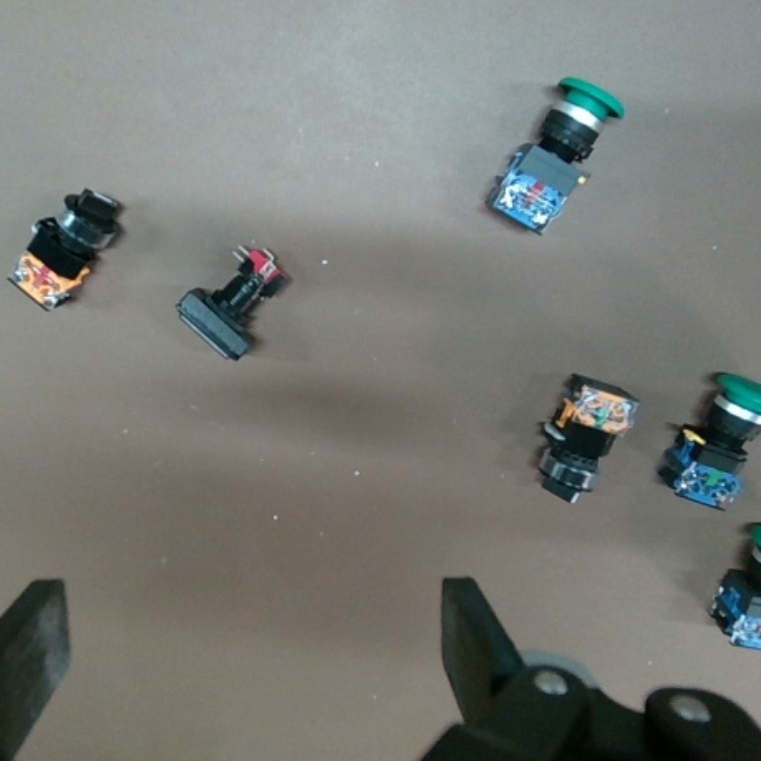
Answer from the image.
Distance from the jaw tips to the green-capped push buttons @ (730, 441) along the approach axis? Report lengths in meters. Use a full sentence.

The remaining forward travel before the fingers are even with the green-capped push buttons @ (730, 441) is 0.22 m.

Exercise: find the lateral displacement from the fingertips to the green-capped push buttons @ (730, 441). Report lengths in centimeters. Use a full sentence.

The left-right offset of the green-capped push buttons @ (730, 441) with respect to the end effector is 28 cm to the right.

